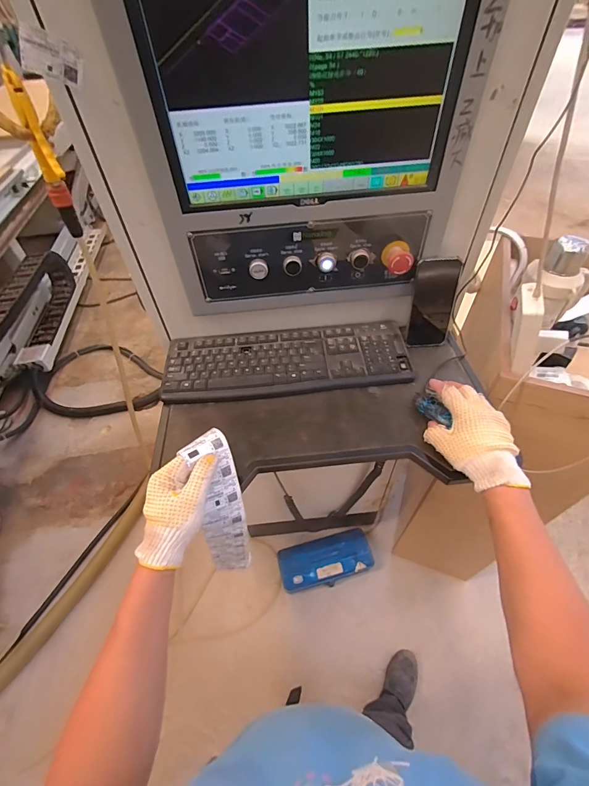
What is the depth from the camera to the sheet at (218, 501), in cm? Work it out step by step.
Opposite edges: (198, 437), (243, 569)
Actual span parallel to the image plane ~ 21.3 cm
Span in the image = sqrt((243 - 198)**2 + (569 - 437)**2) = 139 px
Focal length ~ 360 px
Depth = focal length * actual span / span in the image = 360 * 21.3 / 139 = 55.2 cm
